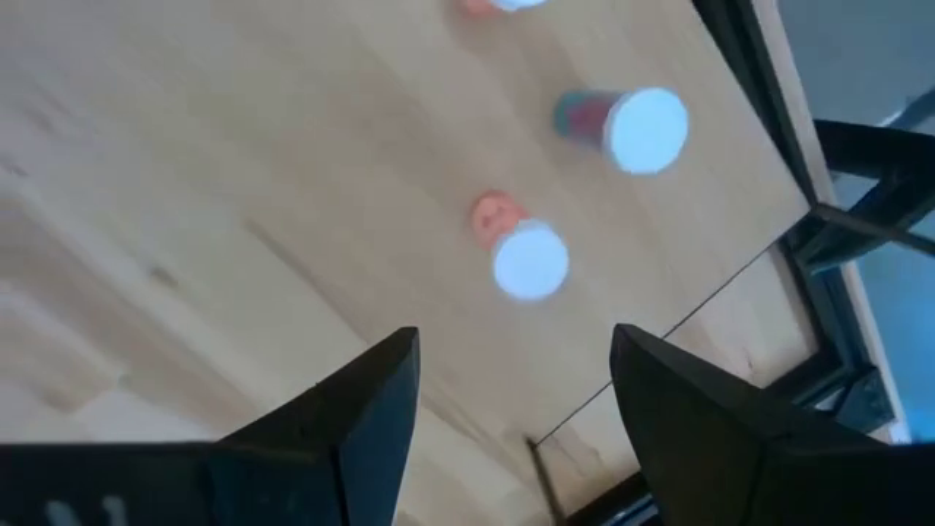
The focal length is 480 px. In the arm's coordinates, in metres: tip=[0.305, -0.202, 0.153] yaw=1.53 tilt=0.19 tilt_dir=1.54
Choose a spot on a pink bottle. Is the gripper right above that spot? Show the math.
Pink bottle: at (529, 262)
Where the gripper would land: (449, 219)
Offset right in the image ≈ 0.019 m
Offset up in the image ≈ 0.001 m
Image right, in the arm's axes = (cos(yaw), sin(yaw)) = (cos(1.53), sin(1.53)) = (0.041, 0.999)
Image up, in the arm's axes = (-sin(yaw), cos(yaw)) = (-0.999, 0.041)
Move = offset right * image right + offset up * image up = 0.019 * (0.041, 0.999) + 0.001 * (-0.999, 0.041) = (0.000, 0.019) m
Goal = tip + move = (0.305, -0.202) + (0.000, 0.019) = (0.305, -0.183) m
Length of the move = sqrt(0.000^2 + 0.019^2) = 0.019 m
Lined up (within 0.02 m)? 0.019 < 0.02, so yes
